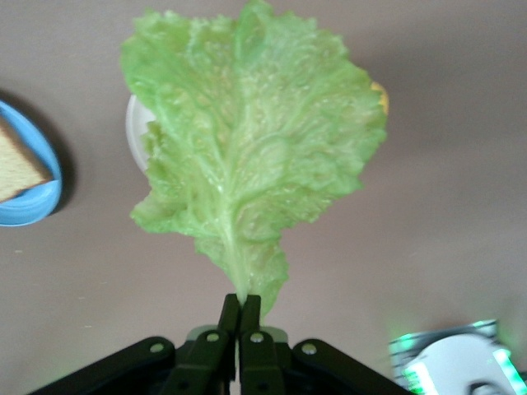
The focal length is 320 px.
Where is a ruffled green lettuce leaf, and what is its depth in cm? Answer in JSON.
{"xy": [266, 131], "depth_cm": 14.5}
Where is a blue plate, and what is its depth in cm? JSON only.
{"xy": [35, 203], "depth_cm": 46.4}
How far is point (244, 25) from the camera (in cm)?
13.9
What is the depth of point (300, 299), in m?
0.561
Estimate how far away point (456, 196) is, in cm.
45.6
